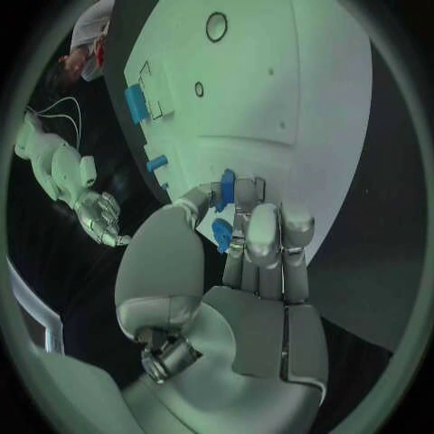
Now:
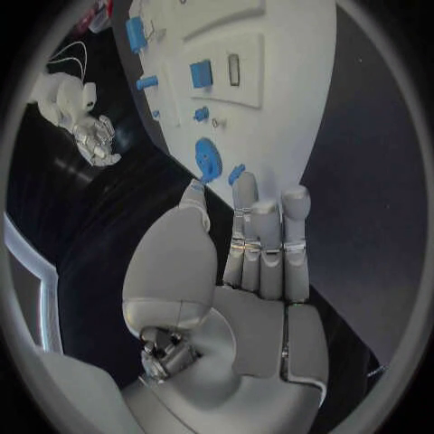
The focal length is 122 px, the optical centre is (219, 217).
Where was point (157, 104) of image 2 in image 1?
[167, 178]
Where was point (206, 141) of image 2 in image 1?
[225, 223]
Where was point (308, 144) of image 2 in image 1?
[319, 241]
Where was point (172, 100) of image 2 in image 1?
[183, 179]
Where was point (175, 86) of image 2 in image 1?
[188, 168]
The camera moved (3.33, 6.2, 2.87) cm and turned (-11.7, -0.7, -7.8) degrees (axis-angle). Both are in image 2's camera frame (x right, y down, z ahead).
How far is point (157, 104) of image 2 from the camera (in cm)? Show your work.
Match in image 1: (167, 178)
Lens distortion: too large to triangulate
Depth ≈ 21.3 cm
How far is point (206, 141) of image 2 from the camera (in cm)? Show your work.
Match in image 1: (225, 223)
Lens distortion: too large to triangulate
Depth ≈ 17.4 cm
